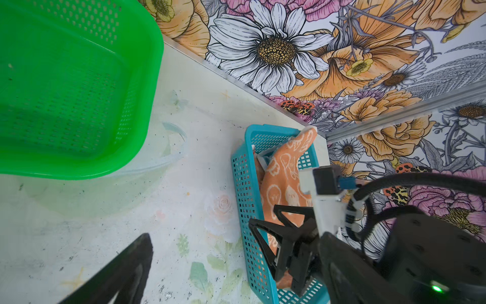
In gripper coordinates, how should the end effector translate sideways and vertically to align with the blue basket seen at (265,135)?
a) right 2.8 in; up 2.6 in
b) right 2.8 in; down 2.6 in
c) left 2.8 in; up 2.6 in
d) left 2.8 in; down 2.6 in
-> b
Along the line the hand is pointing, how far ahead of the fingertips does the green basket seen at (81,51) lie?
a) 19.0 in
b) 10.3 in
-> b
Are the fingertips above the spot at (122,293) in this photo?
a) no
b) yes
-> b
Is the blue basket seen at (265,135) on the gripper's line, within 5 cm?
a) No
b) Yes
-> a
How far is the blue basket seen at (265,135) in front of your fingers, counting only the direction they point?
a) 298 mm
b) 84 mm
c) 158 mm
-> a
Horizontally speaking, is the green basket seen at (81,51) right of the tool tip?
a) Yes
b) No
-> b
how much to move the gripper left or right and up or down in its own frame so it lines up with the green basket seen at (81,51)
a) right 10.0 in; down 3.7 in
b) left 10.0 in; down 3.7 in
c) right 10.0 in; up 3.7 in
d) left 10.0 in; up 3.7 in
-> d
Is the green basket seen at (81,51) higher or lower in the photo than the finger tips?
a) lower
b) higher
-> b
